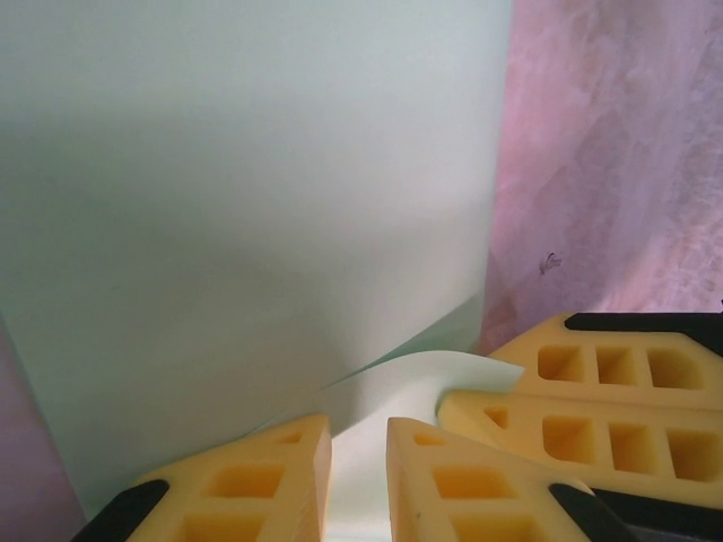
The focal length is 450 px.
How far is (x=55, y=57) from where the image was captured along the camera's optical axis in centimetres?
4.9

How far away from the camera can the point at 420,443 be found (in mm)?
80

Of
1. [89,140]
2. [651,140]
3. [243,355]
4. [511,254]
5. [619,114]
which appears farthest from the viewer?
[651,140]

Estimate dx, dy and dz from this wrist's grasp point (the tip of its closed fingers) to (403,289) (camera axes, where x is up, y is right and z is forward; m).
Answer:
(0.031, 0.010, 0.005)

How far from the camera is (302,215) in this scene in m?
0.075

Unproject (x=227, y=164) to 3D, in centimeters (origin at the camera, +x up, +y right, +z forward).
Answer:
(1.6, -1.8, 6.4)

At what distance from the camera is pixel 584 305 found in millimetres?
176

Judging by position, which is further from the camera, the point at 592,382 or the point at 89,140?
the point at 592,382

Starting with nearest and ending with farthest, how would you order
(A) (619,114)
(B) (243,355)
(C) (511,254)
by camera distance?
(B) (243,355) → (C) (511,254) → (A) (619,114)

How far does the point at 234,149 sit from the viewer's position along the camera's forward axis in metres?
0.064

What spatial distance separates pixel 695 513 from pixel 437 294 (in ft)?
0.198

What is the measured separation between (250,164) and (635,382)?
0.086 meters

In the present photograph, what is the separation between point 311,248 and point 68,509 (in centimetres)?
5.3

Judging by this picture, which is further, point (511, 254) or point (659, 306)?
point (659, 306)

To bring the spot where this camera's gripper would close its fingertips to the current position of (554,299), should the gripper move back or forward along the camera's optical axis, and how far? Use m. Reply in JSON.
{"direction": "forward", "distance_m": 0.061}

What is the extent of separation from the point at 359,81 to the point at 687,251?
277mm

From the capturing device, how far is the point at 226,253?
0.068 metres

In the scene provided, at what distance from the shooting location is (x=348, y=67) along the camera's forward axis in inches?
2.87

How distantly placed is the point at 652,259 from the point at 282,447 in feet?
0.727

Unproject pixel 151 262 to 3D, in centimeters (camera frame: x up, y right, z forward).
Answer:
(0.2, -2.8, 6.1)

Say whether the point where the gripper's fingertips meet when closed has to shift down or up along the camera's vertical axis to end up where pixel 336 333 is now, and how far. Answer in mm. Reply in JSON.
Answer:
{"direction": "up", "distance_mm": 23}

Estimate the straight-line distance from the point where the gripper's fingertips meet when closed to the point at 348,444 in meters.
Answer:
0.006

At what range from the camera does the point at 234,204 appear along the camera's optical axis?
2.61 inches

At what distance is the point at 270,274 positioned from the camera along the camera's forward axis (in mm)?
74

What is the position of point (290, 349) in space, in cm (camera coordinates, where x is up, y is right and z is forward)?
(-1.4, -1.2, 8.1)

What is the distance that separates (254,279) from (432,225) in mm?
44

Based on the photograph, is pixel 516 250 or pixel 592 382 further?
pixel 516 250
